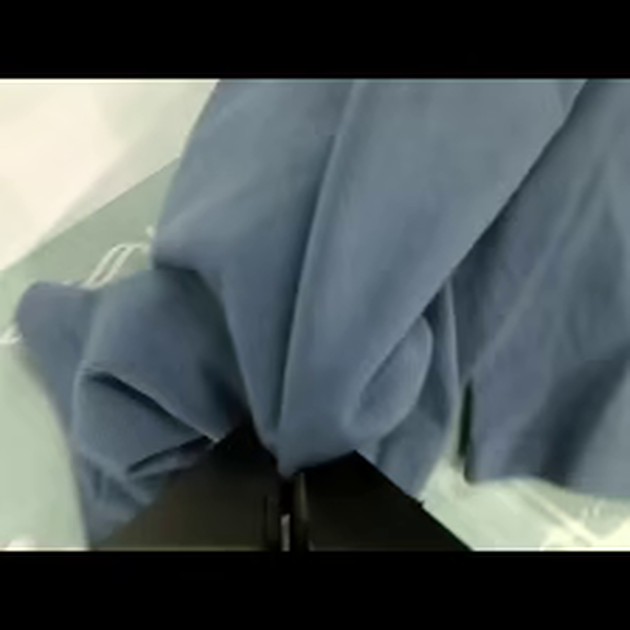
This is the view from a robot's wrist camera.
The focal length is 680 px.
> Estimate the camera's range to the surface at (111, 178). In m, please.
Around 0.239 meters.
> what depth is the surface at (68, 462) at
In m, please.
Around 0.252 meters.
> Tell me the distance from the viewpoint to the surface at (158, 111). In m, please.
Around 0.240 meters.
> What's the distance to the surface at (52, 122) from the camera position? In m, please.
Around 0.230 meters.
